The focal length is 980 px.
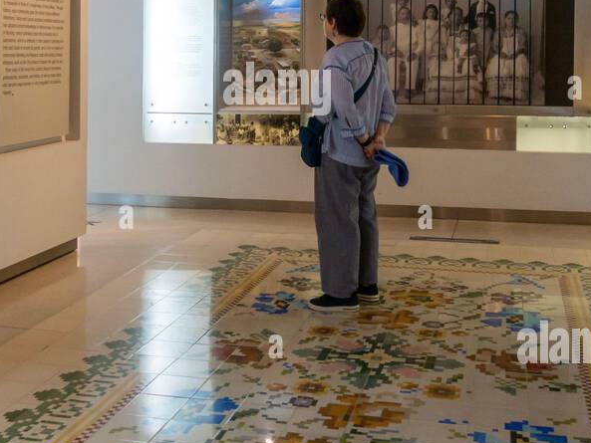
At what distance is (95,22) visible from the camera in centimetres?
1017

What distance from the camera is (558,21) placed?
9.13 metres

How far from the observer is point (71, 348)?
521 centimetres

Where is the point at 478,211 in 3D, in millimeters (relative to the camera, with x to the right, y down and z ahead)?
(1760, -102, 9492)

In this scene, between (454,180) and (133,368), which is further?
(454,180)

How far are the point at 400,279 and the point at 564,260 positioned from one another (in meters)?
1.54

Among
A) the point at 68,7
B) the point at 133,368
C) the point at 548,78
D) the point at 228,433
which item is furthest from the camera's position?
the point at 548,78

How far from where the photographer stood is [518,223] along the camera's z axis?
938cm

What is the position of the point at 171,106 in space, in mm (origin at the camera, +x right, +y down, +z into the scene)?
(-1286, -1203, 10130)

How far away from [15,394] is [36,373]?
310mm

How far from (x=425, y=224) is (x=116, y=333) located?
437 cm

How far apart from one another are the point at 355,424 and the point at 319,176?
2077 mm

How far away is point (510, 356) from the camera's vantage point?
5.13 meters

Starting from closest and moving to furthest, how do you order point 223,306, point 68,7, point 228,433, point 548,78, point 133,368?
point 228,433, point 133,368, point 223,306, point 68,7, point 548,78

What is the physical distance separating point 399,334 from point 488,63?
464cm

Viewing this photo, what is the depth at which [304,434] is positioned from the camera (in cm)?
402

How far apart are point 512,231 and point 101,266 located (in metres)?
3.80

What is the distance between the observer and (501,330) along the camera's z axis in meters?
5.62

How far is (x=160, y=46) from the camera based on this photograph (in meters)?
10.1

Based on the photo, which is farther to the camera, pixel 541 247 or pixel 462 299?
pixel 541 247

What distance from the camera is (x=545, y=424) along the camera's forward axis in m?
4.20

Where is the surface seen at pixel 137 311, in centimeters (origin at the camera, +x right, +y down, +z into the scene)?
(-95, 53, 594)

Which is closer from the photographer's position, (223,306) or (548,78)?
(223,306)
